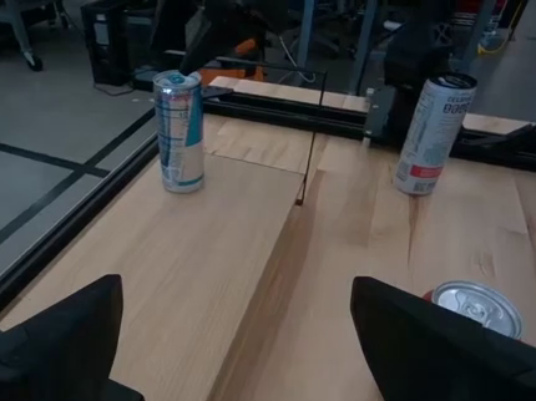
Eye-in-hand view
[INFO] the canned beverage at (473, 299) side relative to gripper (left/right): Right.
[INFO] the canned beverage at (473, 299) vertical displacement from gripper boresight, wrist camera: Down: 3.3 inches.
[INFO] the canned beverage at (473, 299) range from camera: 10.7 inches.
